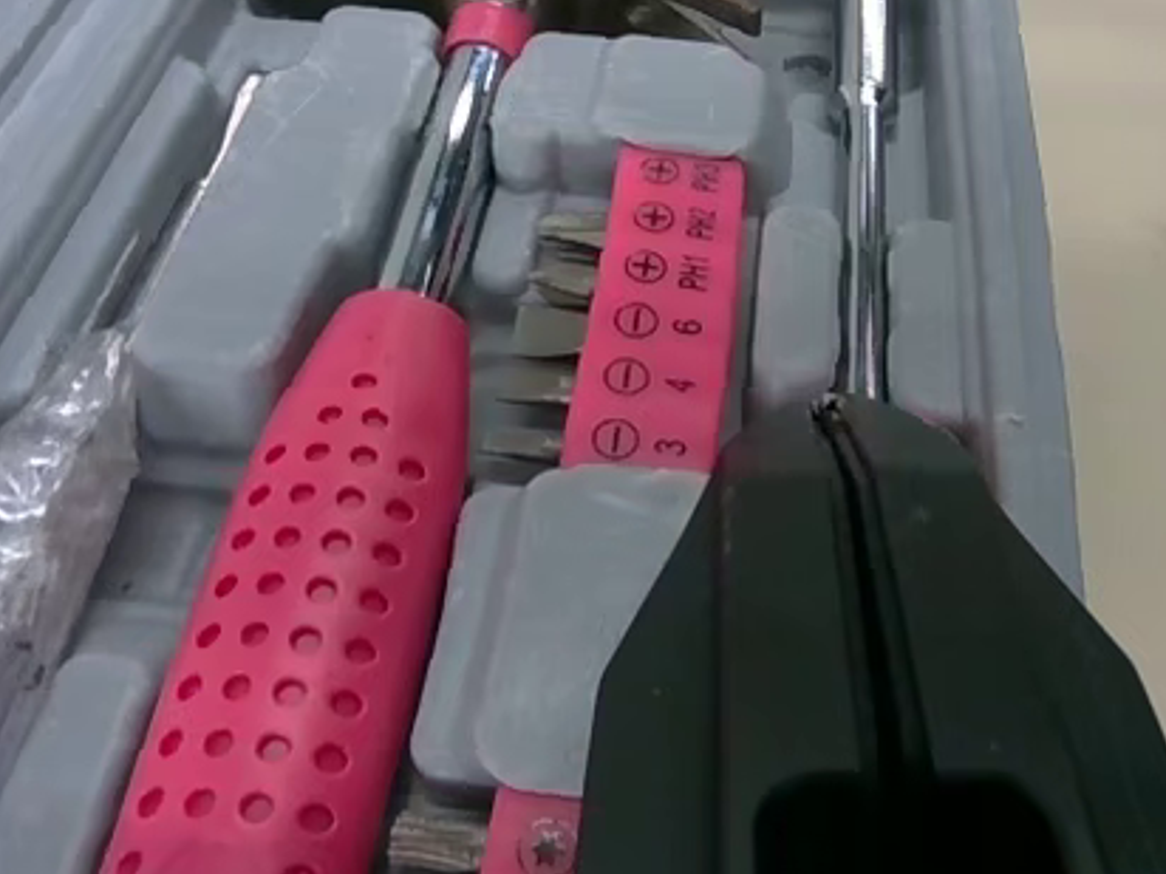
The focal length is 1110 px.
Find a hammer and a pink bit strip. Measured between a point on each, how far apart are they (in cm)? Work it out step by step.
Hammer: pixel (374, 510), depth ≈ 10.1 cm
Pink bit strip: pixel (643, 312), depth ≈ 11.5 cm
Difference in the image plane ≈ 3.0 cm
Depth difference = 11.5 − 10.1 = 1.4 cm
Straight-line distance = √(difference in the image plane² + depth difference²) = √(3.0² + 1.4²) = 3.3 cm
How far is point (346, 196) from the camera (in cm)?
12.2
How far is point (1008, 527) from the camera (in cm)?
7.3
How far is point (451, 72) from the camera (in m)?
0.14
